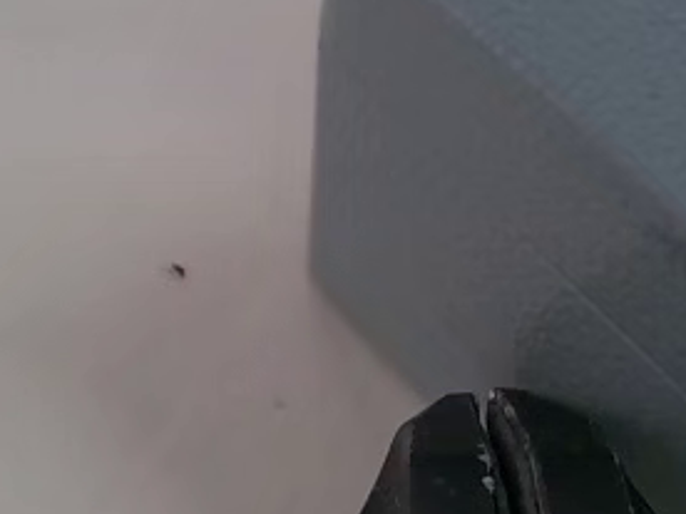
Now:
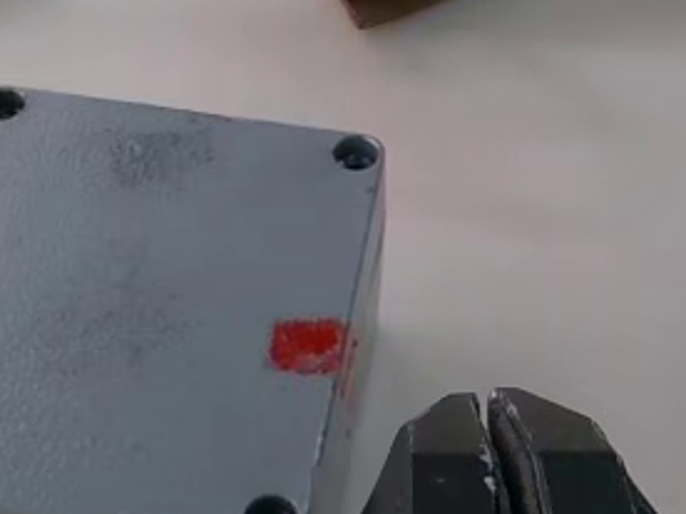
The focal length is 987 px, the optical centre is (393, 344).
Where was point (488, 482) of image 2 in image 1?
on the gripper
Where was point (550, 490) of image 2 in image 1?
on the gripper
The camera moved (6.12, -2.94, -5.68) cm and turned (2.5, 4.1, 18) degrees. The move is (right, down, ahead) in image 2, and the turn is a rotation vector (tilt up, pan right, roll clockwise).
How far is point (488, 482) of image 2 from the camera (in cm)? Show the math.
Match in image 1: it moves with the camera, so can't triangulate
Depth ≈ 7.5 cm
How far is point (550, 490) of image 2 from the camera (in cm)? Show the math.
Match in image 1: it moves with the camera, so can't triangulate
Depth ≈ 7.2 cm
